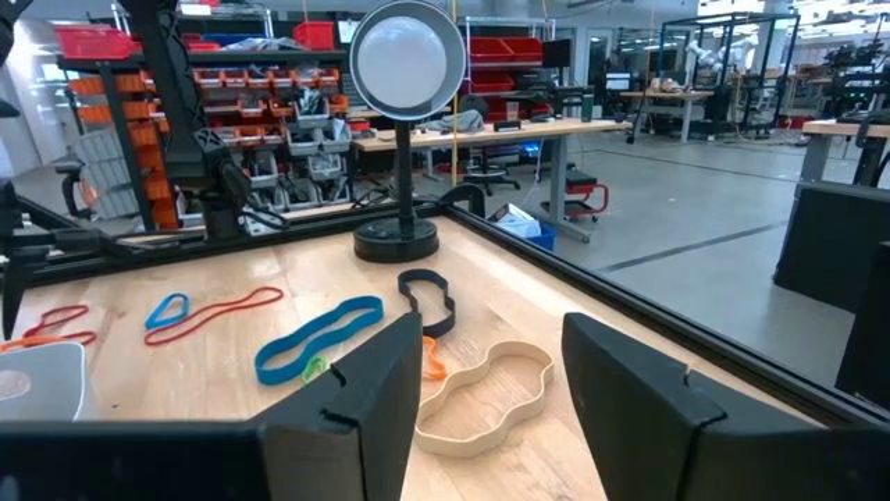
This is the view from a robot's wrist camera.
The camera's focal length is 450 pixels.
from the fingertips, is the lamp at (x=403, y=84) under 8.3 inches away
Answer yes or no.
no
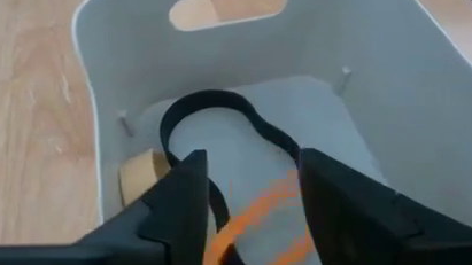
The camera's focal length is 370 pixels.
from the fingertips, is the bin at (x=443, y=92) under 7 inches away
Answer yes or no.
yes
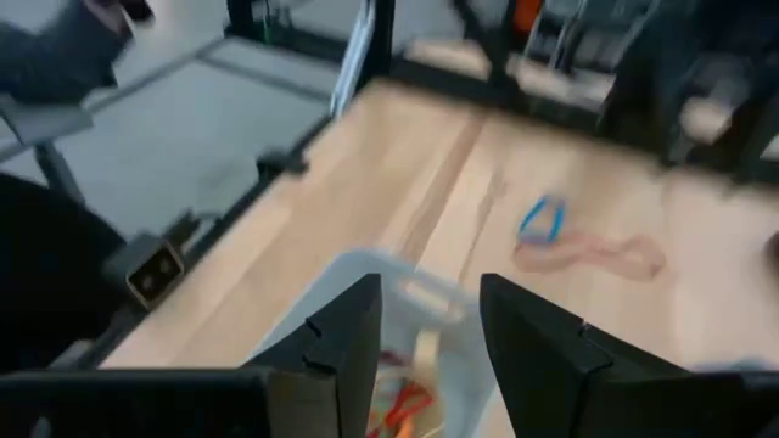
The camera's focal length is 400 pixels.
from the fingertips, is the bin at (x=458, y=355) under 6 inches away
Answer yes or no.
no
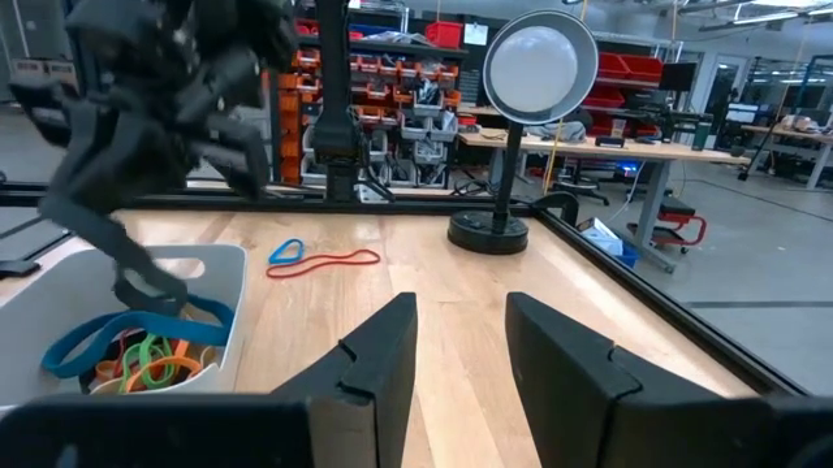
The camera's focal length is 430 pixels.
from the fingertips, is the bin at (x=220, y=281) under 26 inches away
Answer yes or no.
yes
